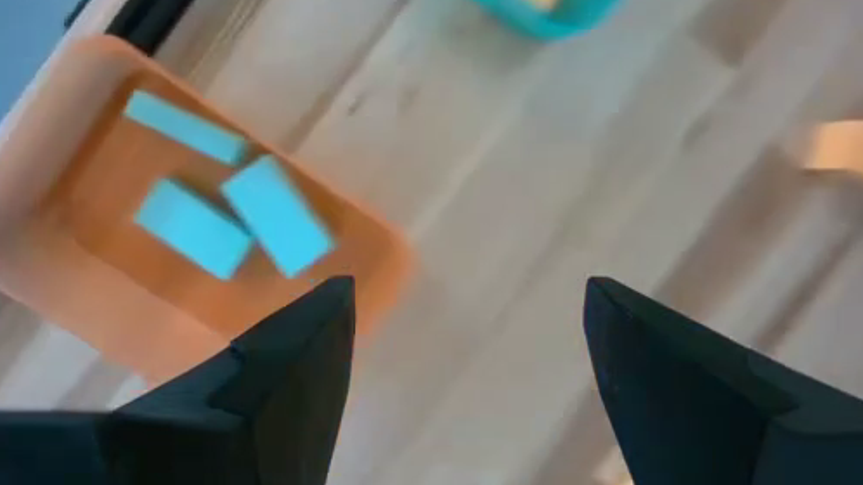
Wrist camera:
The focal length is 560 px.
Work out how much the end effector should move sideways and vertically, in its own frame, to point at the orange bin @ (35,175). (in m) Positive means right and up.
-0.211, -0.026
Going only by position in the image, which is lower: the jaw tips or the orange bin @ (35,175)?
the jaw tips
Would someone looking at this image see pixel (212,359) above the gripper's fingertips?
no
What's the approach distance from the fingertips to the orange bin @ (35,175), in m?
0.175
